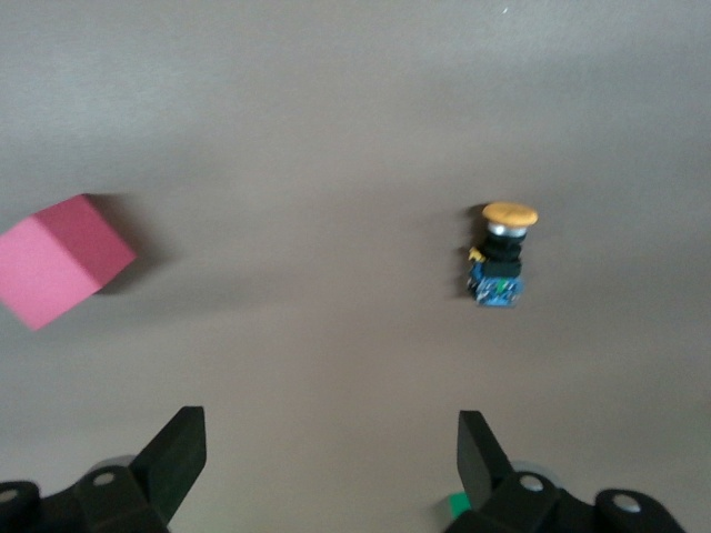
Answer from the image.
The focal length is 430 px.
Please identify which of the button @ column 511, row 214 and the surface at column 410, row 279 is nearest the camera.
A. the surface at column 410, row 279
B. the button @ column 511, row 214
B. the button @ column 511, row 214
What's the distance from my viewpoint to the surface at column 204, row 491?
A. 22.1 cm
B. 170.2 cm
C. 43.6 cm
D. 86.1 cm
C. 43.6 cm
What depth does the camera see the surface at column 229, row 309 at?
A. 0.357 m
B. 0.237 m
A. 0.357 m
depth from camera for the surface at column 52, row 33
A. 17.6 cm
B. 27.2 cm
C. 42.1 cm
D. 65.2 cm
B. 27.2 cm
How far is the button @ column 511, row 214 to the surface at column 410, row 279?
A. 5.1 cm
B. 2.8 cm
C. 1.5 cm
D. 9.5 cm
D. 9.5 cm
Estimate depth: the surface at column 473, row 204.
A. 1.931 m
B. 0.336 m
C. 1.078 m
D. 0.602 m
B. 0.336 m
